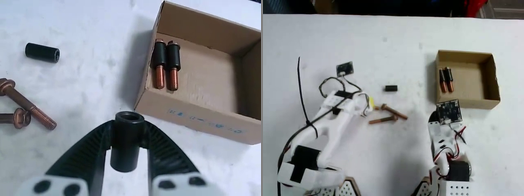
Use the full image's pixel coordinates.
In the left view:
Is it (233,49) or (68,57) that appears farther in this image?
(233,49)

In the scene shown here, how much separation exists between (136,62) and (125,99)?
2.33 inches

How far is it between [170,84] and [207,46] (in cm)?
10.4

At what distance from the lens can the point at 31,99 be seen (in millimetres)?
195

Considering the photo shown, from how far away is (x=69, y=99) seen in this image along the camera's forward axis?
8.03 inches

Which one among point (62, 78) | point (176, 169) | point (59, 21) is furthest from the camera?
point (59, 21)

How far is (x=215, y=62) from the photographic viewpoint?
273mm

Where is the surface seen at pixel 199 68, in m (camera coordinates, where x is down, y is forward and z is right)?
(-0.043, 0.262, 0.092)

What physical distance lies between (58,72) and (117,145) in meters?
0.138

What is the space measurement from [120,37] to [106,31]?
21 millimetres

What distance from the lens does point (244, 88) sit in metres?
0.260

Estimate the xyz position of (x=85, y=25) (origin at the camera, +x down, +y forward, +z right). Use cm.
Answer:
(-10.2, 25.9, -6.8)

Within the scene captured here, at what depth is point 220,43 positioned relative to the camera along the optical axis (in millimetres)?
274

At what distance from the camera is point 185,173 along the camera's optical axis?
0.272 ft

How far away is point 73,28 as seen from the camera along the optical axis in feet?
0.829

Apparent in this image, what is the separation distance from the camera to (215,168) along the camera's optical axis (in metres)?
0.200
